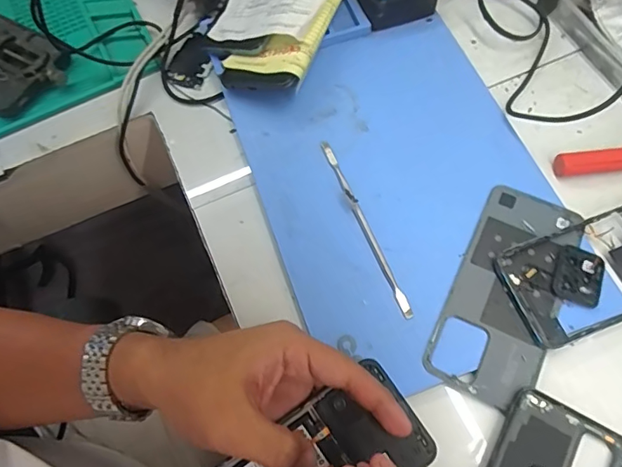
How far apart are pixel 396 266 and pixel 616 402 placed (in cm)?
17.3

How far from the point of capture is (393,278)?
358mm

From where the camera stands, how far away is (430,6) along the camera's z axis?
46.0 cm

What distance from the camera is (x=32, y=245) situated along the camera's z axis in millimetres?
1177

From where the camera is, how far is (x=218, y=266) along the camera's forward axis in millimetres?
377

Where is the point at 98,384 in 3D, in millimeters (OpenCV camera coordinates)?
(-134, 96, 307)

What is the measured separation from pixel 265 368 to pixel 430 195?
196mm

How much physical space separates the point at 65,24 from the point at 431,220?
1.365 ft

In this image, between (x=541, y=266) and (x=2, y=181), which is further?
(x=2, y=181)

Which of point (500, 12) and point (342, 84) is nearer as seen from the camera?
point (342, 84)

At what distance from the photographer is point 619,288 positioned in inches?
13.95

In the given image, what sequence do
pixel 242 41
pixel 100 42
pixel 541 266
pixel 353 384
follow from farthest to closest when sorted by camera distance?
pixel 100 42
pixel 242 41
pixel 541 266
pixel 353 384

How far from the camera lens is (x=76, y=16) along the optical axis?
0.494 metres

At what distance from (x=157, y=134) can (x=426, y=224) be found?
10.31 inches

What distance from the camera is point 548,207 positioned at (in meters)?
0.381

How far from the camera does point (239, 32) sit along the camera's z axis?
42.5cm

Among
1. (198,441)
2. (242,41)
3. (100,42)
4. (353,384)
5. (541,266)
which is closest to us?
(198,441)

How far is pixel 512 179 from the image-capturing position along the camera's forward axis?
15.46 inches

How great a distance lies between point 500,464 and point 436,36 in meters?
0.366

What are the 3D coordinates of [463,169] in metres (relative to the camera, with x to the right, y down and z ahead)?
(0.125, -0.052, 0.397)

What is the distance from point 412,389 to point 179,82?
334 millimetres

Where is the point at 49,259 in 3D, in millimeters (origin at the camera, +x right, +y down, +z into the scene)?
(-647, 64, 1204)

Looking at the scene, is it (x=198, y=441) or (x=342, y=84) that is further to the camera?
(x=342, y=84)
